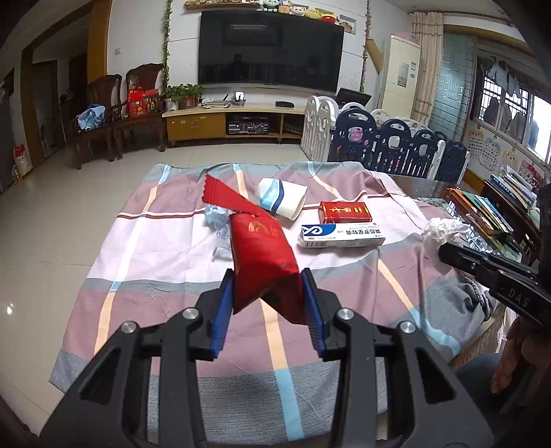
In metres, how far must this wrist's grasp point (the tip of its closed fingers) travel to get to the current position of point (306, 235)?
0.194

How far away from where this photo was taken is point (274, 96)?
7.283 ft

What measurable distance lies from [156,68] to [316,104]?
1.897 m

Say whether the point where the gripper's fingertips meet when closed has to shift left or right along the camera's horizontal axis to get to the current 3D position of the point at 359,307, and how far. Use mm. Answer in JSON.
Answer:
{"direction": "right", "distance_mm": 117}

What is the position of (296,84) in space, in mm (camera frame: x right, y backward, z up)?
(351, -2143, 1647)

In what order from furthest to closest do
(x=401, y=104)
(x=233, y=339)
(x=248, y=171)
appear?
(x=401, y=104), (x=248, y=171), (x=233, y=339)

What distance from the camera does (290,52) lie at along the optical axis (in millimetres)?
1872

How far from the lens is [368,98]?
7.187 ft

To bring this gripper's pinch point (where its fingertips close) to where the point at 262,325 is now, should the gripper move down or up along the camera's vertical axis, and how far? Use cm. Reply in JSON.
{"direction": "down", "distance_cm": 8.2}

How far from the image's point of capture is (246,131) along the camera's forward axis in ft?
6.826

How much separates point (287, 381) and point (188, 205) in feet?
1.120

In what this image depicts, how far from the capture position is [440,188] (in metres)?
0.612

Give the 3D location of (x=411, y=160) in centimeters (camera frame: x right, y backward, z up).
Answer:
(127.8, -150.8, 54.3)

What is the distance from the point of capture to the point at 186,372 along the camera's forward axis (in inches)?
1.84

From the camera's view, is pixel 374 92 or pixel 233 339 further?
pixel 374 92

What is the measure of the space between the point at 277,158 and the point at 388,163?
3.316 ft

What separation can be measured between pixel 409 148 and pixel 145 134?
2893 millimetres

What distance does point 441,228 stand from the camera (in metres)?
0.146

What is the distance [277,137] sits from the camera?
217.1 centimetres

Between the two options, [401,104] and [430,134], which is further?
[401,104]

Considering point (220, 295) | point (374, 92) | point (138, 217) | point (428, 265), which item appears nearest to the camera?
point (220, 295)

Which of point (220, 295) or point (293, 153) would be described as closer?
point (220, 295)

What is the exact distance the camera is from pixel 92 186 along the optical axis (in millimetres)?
1439

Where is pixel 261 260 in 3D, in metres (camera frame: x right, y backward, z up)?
(-0.003, -0.102, -0.019)

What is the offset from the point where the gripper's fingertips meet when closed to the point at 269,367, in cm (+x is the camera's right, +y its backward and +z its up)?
(0.3, -4.8, -11.4)

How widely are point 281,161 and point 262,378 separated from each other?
1.851m

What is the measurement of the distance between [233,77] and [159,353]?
260.8 centimetres
